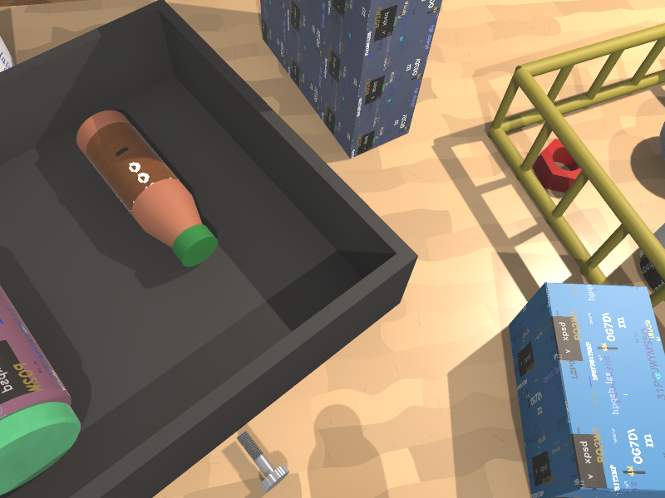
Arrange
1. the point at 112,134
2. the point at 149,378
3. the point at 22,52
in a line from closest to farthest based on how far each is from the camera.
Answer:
the point at 149,378 < the point at 112,134 < the point at 22,52

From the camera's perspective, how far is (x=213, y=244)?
0.432 m

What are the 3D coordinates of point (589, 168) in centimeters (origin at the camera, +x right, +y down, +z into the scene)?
(18.0, -5.7, 41.5)

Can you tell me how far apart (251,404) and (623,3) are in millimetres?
563

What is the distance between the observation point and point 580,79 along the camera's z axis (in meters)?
0.566

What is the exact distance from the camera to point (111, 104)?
51.1cm

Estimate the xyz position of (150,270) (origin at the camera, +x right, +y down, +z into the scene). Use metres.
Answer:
(-0.136, 0.016, 0.442)

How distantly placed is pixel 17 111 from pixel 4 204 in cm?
7.2

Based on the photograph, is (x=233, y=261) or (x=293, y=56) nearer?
(x=233, y=261)

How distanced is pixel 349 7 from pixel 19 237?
0.970 feet

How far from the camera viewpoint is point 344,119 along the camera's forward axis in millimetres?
480

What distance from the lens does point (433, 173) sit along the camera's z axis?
0.503 meters

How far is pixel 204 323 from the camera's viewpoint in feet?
1.392

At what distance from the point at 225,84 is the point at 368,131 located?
0.120 metres

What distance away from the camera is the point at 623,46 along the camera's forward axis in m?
0.479

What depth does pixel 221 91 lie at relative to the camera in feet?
1.522

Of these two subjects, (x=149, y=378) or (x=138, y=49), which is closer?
(x=149, y=378)
